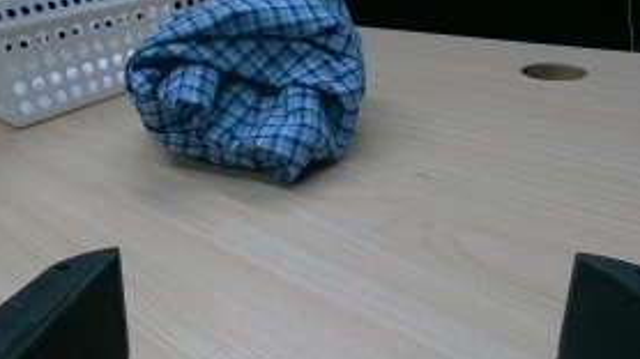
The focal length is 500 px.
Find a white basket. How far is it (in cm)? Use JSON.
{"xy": [26, 51], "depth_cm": 36.6}
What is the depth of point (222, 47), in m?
0.288
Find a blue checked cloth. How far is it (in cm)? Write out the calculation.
Position in the image: (245, 72)
Endpoints: (154, 135), (357, 37)
Size in the image = √((357 − 154)² + (135 − 37)²) = 225 px
Real size ≈ 13.3 cm
Depth = focal length × real size / size in the image = 500 × 13.3 / 225 = 29.6 cm
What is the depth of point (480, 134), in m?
0.315
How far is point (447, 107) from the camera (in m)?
0.359
